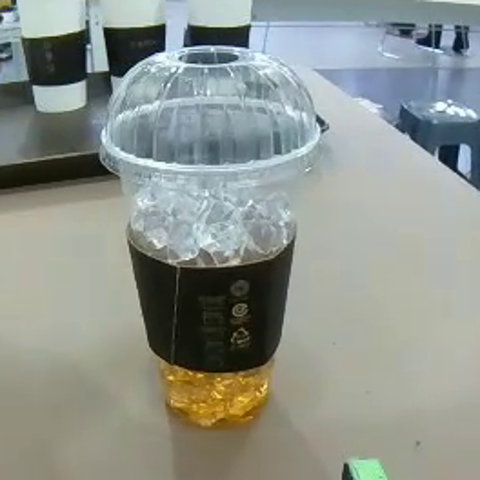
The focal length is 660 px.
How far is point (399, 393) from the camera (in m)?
0.343
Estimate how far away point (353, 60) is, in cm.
456.5
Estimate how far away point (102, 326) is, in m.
0.397
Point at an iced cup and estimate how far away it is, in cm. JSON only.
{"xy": [210, 133], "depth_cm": 23.6}
